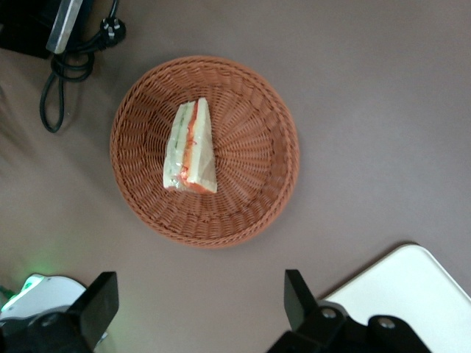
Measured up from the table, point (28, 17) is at 7.3 cm.
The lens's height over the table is 47.0 cm.
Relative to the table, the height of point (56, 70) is 1.9 cm.
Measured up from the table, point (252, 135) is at 1.8 cm.
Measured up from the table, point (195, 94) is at 1.5 cm.
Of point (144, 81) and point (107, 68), point (107, 68) is lower.
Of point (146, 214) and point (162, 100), point (146, 214) is higher.
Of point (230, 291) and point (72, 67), point (72, 67) is higher.
